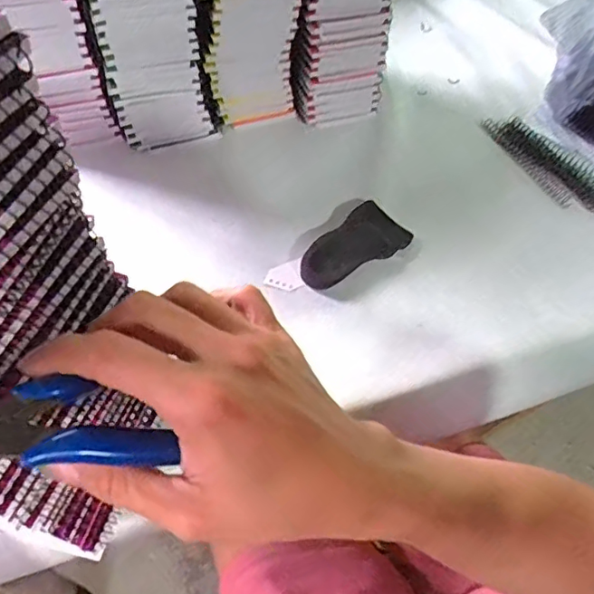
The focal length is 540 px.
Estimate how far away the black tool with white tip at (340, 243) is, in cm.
49.7
